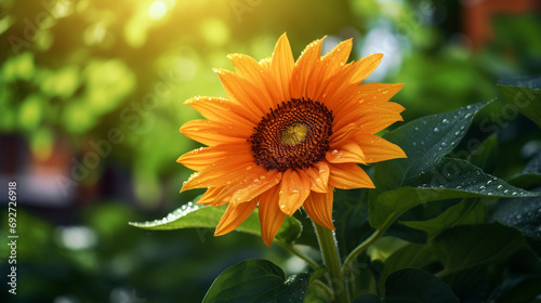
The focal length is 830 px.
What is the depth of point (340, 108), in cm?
45.2
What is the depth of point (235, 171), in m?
0.451
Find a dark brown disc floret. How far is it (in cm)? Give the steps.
Location: (292, 135)
Edges: (254, 157), (331, 112)
Size in the image = sqrt((331 - 254)**2 + (157 - 112)**2) = 89 px
Physical size ~ 5.1 cm
Depth = focal length * physical size / size in the image = 830 * 5.1 / 89 = 47.6 cm
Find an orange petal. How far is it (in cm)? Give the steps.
Location: (212, 155)
Edges: (176, 161), (250, 145)
Size in the image = sqrt((250 - 176)**2 + (161 - 145)**2) = 76 px
Physical size ~ 4.2 cm
Depth = focal length * physical size / size in the image = 830 * 4.2 / 76 = 45.9 cm
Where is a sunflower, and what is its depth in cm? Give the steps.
Location: (290, 135)
Edges: (182, 189), (400, 83)
Size in the image = sqrt((400 - 182)**2 + (189 - 83)**2) = 242 px
Physical size ~ 13.4 cm
Depth = focal length * physical size / size in the image = 830 * 13.4 / 242 = 46.0 cm
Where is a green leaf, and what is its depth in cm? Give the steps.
Location: (212, 220)
Edges: (130, 222), (301, 228)
Size in the image = sqrt((301 - 130)**2 + (228 - 222)**2) = 171 px
Physical size ~ 9.8 cm
Depth = focal length * physical size / size in the image = 830 * 9.8 / 171 = 47.6 cm
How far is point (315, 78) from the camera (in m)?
0.456
